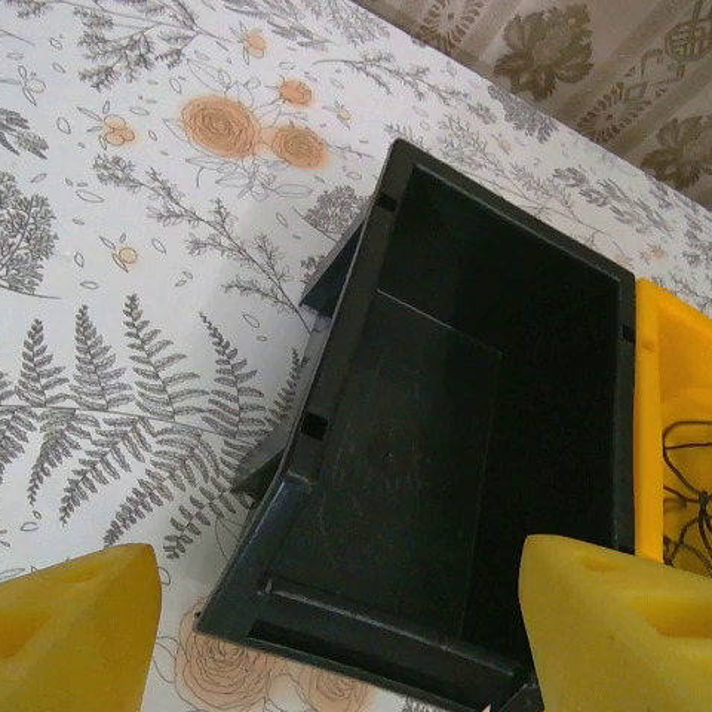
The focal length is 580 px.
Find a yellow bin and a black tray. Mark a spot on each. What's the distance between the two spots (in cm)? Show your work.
Yellow bin: at (699, 371), depth ≈ 26.6 cm
Black tray: at (462, 419), depth ≈ 27.4 cm
Gap in the image plane ≈ 11.2 cm
Depth gap = 27.4 - 26.6 = 0.8 cm
Distance = sqrt(gap in the image plane^2 + depth gap^2) = sqrt(11.2^2 + 0.8^2) = 11.2 cm
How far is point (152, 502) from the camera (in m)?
0.210
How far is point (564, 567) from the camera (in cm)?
7.8
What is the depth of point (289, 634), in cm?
17.5
